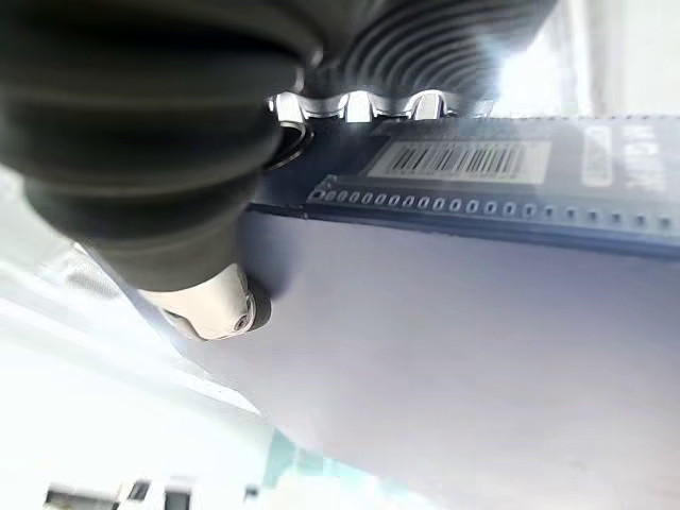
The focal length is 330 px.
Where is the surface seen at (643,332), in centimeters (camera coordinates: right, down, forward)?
(7.7, 1.5, 8.0)

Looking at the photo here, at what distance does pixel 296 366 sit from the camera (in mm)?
176

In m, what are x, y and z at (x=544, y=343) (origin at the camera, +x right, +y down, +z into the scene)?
(0.064, 0.021, 0.098)

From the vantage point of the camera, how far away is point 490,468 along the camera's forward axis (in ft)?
0.597

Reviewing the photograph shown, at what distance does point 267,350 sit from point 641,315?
14.3cm

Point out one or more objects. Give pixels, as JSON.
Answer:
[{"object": "folder", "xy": [458, 163]}]

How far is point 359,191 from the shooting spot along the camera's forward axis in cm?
9.1

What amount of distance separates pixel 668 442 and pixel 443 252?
3.85 inches

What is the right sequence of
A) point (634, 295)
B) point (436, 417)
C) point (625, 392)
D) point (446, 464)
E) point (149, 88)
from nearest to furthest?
point (149, 88)
point (634, 295)
point (625, 392)
point (436, 417)
point (446, 464)

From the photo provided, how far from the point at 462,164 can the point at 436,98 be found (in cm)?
2.4

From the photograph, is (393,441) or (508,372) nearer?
(508,372)

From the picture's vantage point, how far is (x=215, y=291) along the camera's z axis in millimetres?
105

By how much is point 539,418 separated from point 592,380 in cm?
3.5

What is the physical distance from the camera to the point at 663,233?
0.065 metres

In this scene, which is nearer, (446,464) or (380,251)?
(380,251)

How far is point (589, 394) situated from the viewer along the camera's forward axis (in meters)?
0.107

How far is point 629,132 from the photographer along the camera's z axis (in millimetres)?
80

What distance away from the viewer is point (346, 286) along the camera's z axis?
112 millimetres
